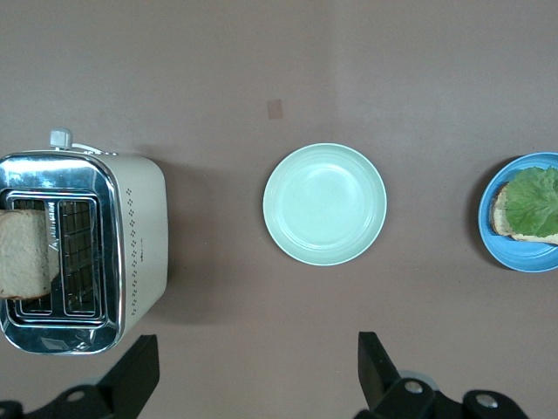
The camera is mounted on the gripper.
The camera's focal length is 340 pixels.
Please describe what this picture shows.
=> The picture shows a toaster holding a slice of bread, an empty pale green plate, and a blue plate with bread and a green leaf on a plain surface, with two black gripper fingers at the bottom edge.
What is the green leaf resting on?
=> The green leaf is resting on a slice of bread.
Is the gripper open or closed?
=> The gripper is open.
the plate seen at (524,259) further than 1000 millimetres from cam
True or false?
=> false
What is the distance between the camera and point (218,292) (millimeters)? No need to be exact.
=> 588
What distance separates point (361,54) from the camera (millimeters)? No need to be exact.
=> 532
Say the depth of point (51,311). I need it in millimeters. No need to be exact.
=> 403
